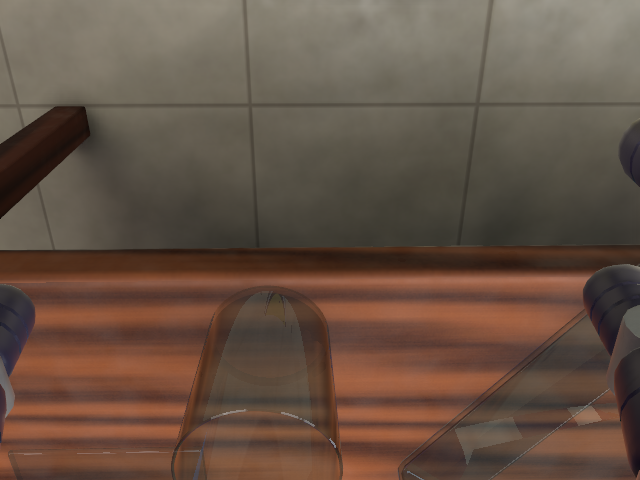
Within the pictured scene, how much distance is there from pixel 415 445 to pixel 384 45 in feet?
2.573

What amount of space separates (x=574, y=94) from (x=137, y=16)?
0.848 m

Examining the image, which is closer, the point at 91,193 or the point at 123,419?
the point at 123,419

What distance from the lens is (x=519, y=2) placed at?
103.6 centimetres

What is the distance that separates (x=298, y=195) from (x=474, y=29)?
0.472 metres

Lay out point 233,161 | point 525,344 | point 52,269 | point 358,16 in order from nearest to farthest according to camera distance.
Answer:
point 52,269
point 525,344
point 358,16
point 233,161

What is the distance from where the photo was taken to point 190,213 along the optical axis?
1.219 meters

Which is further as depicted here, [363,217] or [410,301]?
[363,217]

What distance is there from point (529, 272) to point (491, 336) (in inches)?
2.41

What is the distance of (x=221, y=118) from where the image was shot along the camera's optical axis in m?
1.123

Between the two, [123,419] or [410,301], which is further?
[123,419]

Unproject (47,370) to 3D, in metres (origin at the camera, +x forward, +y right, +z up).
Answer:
(0.456, -0.220, -0.105)

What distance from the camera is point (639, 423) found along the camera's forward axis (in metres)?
0.152

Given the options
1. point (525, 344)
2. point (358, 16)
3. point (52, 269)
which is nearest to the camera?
point (52, 269)

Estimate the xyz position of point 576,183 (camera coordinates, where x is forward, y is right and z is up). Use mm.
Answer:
(1209, 548, 121)

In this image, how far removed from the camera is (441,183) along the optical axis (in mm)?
1201

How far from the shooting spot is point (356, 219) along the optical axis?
1.236m

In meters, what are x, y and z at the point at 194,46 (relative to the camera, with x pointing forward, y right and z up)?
(1.057, -0.234, 0.361)

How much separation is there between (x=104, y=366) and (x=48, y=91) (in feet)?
2.691

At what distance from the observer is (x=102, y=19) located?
103.1 centimetres

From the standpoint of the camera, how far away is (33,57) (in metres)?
1.059

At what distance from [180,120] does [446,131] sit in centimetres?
53.4

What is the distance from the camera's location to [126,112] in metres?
1.112
